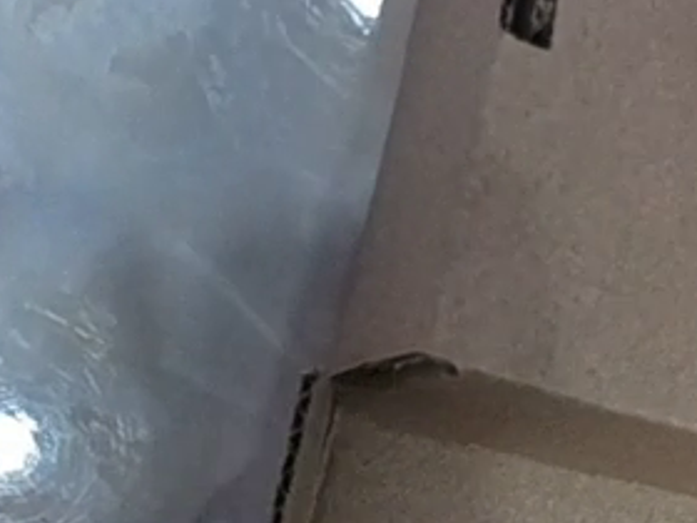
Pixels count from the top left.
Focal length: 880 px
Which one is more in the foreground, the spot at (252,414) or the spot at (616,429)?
The spot at (616,429).
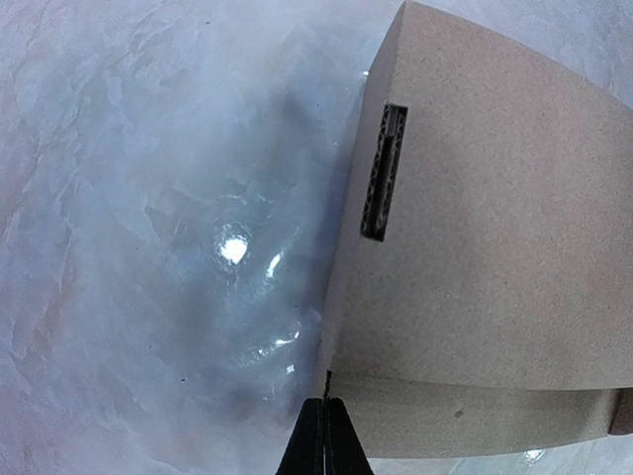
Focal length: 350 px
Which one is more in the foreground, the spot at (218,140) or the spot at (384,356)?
The spot at (384,356).
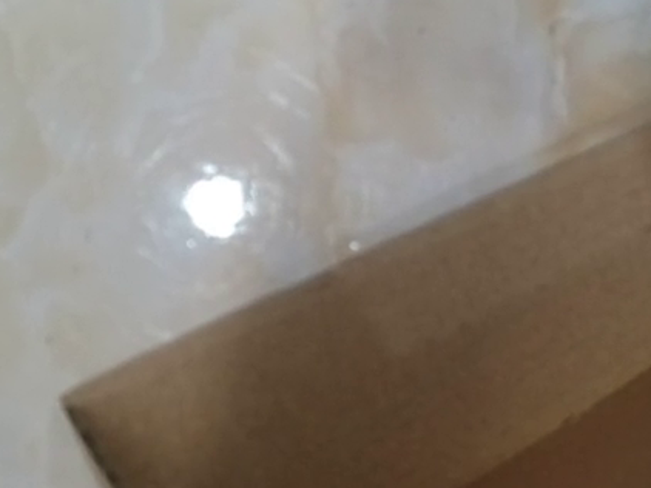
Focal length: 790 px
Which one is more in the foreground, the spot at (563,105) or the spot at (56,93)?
The spot at (56,93).
